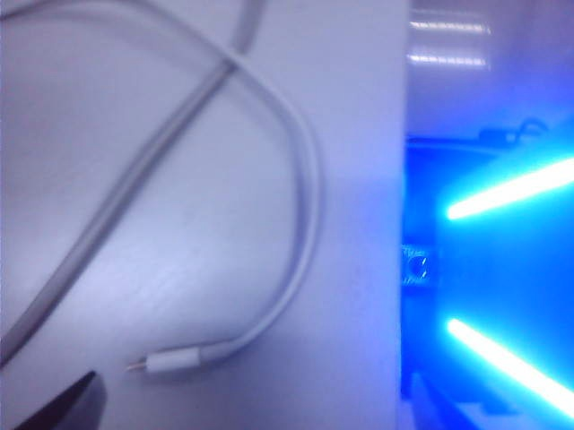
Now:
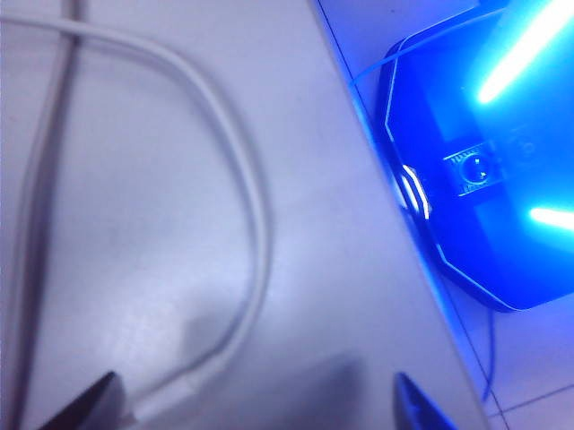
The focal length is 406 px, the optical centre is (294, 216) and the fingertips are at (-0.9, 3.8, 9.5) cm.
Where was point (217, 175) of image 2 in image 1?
[286, 213]
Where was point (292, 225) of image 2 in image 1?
[322, 273]
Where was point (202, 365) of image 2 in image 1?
[212, 344]
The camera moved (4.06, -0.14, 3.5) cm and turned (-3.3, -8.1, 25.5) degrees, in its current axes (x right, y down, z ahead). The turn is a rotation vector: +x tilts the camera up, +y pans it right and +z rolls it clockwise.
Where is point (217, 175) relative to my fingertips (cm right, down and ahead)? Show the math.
Same point in image 1: (286, 213)
Lens distortion: small
With the camera's turn undone = (286, 213) rotated by (3.3, 8.1, -25.5) degrees = (336, 181)
Shift in x = 336 - 217 = 119 px
Pixels from centre = 336 - 294 = 42 px
Depth = (focal length * move right - pixels from centre * move ahead) / shift = (406 * 4.06 - 42 * 3.5) / 119 = (1648.36 - 147) / 119 = 1501.36 / 119 = 12.6 cm
Right of the camera = (x - centre x) * depth / focal length = (217 - 294) * 12.6 / 406 = -2.4 cm
Down from the camera = (y - centre y) * depth / focal length = (175 - 216) * 12.6 / 406 = -1.3 cm
Offset = (right, down, depth) - fingertips = (-2.4, -1.3, 12.6) - (-0.9, 3.8, 9.5) = (-1.5, -5.1, 3.1) cm
Would closing now pinch that exact spot? no
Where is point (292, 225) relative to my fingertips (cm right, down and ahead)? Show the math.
Same point in image 1: (322, 273)
Lens distortion: small
With the camera's turn undone = (322, 273) rotated by (3.3, 8.1, -25.5) degrees = (396, 220)
Shift in x = 396 - 292 = 104 px
Pixels from centre = 396 - 294 = 102 px
Depth = (focal length * move right - pixels from centre * move ahead) / shift = (406 * 4.06 - 102 * 3.5) / 104 = (1648.36 - 357) / 104 = 1291.36 / 104 = 12.4 cm
Right of the camera = (x - centre x) * depth / focal length = (292 - 294) * 12.4 / 406 = -0.1 cm
Down from the camera = (y - centre y) * depth / focal length = (225 - 216) * 12.4 / 406 = 0.3 cm
Offset = (right, down, depth) - fingertips = (-0.1, 0.3, 12.4) - (-0.9, 3.8, 9.5) = (0.8, -3.5, 2.9) cm
Would closing now pinch that exact spot? no
